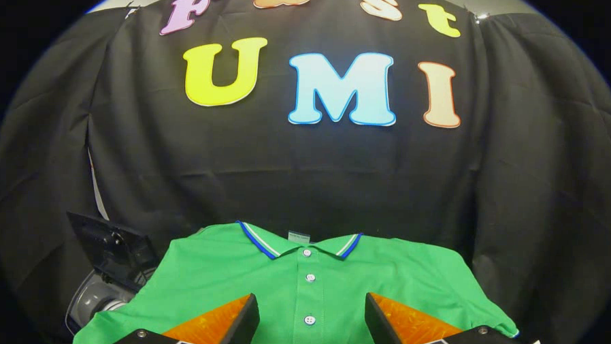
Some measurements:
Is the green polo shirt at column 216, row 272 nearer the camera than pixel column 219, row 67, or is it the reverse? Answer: The green polo shirt at column 216, row 272 is closer to the camera.
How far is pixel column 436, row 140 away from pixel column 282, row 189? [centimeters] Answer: Estimated: 57.9 centimeters.
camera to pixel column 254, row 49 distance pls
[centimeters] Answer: Roughly 68.2 centimeters.
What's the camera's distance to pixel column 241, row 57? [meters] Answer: That's 0.689 meters.
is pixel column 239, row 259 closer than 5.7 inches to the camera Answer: No
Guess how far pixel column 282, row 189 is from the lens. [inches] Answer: Pixel column 282, row 189 sits about 30.6 inches away.
